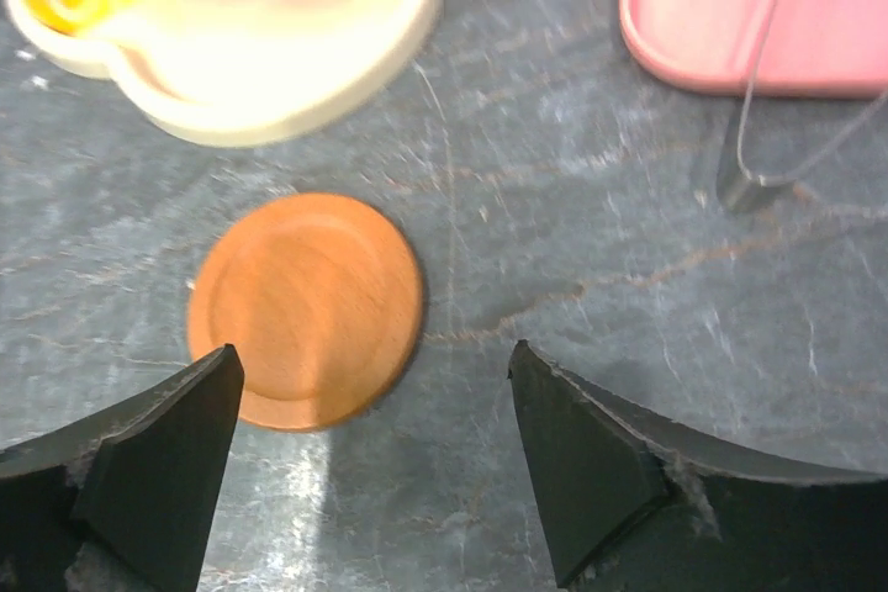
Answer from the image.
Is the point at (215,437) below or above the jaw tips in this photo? below
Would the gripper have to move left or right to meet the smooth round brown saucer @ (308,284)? left
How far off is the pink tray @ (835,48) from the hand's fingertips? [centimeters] 18.9 centimetres
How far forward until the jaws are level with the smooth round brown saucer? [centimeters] 4.6 centimetres
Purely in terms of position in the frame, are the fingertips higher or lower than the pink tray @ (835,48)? lower
